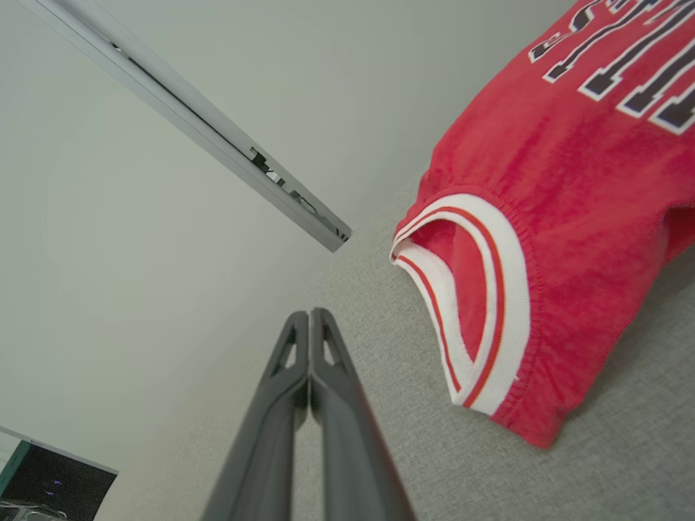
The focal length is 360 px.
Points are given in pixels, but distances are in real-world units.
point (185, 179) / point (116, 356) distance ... 19 inches.
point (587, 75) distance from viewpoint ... 7 inches.
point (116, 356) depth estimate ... 31 inches.
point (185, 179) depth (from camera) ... 26 inches.
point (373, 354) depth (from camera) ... 10 inches.
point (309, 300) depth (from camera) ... 16 inches.
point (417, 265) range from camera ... 10 inches.
